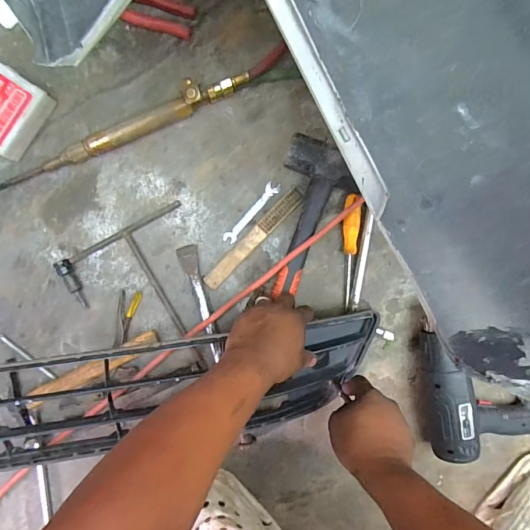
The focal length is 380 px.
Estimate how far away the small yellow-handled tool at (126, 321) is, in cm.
56.8
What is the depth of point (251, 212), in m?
0.58
